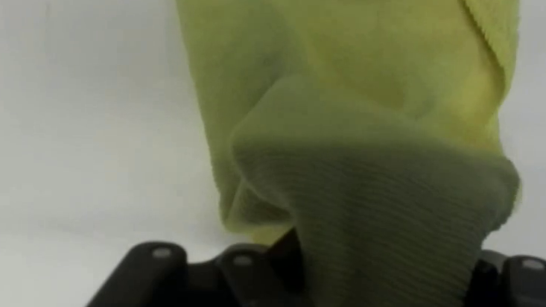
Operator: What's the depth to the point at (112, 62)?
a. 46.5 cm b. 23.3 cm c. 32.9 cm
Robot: b.
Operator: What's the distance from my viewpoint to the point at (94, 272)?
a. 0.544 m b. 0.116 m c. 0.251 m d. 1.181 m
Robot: c.
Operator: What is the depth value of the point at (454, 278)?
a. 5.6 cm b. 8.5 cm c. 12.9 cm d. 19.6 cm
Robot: c.
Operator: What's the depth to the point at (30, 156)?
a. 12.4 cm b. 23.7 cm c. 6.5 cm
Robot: b.
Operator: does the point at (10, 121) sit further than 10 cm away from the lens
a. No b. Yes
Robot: b.
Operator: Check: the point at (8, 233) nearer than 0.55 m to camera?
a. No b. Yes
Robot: b.
